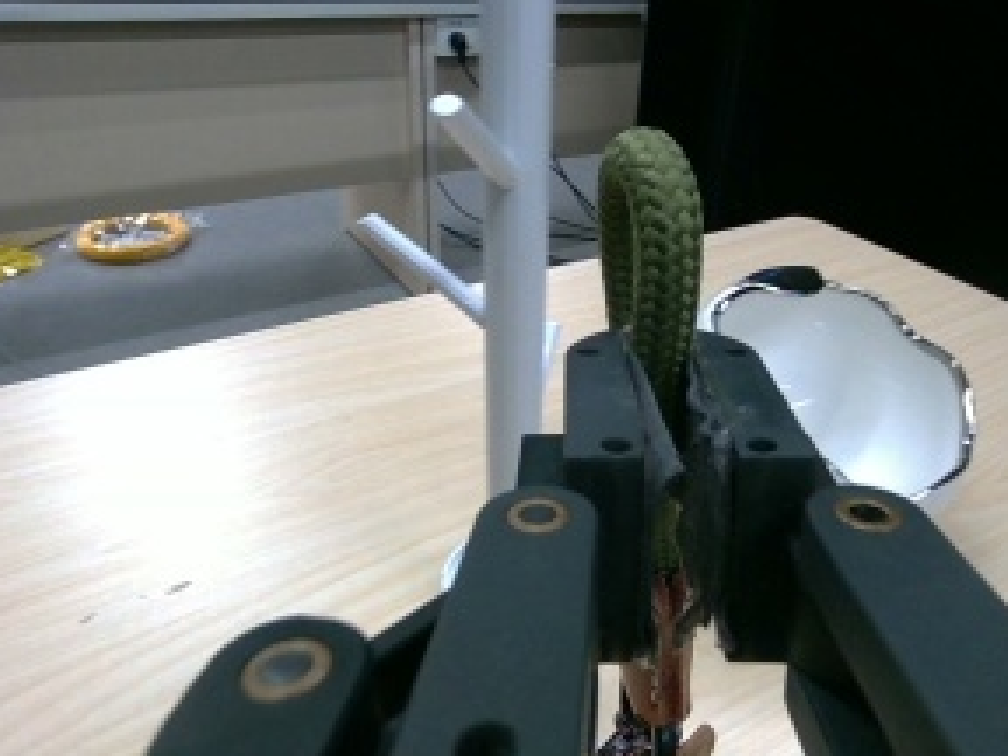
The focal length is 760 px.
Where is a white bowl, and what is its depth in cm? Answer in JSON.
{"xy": [876, 386], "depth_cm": 37.4}
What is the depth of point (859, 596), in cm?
6.1
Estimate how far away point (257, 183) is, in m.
1.534
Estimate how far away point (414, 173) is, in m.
1.706
